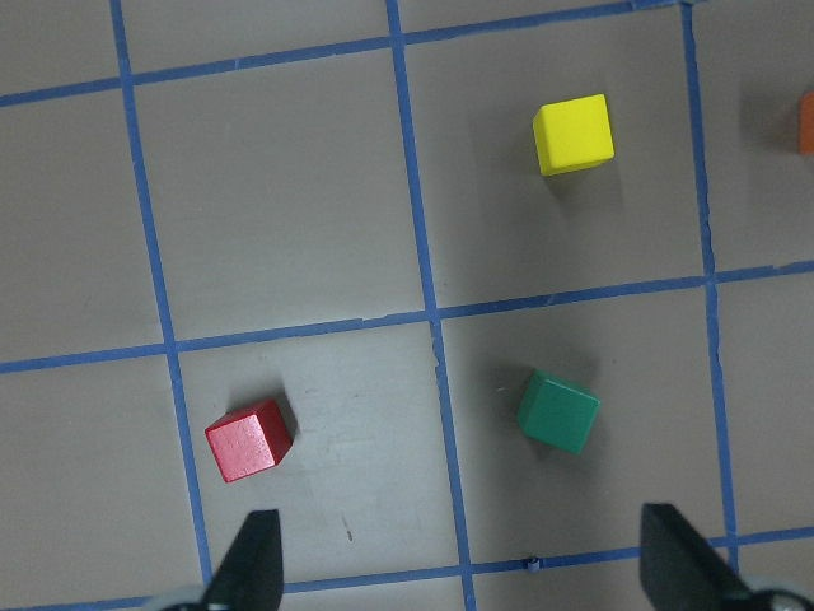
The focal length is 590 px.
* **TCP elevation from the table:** 363 mm
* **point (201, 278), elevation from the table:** 0 mm
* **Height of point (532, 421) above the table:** 51 mm
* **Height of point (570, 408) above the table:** 52 mm
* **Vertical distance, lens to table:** 518 mm
